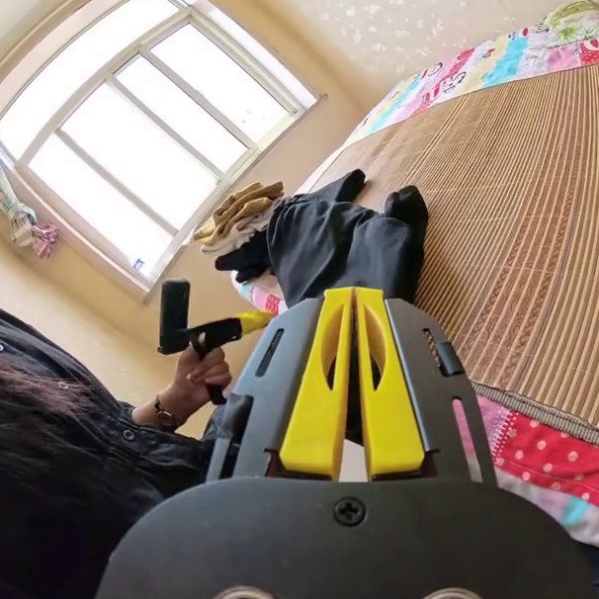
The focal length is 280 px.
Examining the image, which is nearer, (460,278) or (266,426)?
(266,426)

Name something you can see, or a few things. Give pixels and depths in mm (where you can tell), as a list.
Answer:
- window [141,130]
- mat [586,229]: 200 mm
- pants [339,239]

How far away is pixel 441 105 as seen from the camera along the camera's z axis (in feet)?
2.429

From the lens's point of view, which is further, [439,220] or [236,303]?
[236,303]

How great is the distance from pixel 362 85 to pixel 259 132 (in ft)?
2.951

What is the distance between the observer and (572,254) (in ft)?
0.674

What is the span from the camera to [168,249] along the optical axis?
1837mm

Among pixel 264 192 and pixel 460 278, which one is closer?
pixel 460 278

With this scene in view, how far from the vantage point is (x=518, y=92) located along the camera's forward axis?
0.441m

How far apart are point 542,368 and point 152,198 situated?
2228mm

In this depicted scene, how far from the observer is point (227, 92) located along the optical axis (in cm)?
184.5

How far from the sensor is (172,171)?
6.005ft

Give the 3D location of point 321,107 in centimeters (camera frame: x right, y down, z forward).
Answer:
(11.5, -148.8, 185.5)

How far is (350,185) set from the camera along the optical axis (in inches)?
30.46

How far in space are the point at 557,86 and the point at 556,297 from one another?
613mm

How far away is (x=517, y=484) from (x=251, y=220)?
0.979 meters

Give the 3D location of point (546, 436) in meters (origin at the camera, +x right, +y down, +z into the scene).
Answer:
(0.201, 0.119, 0.154)

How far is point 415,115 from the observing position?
86.2 cm
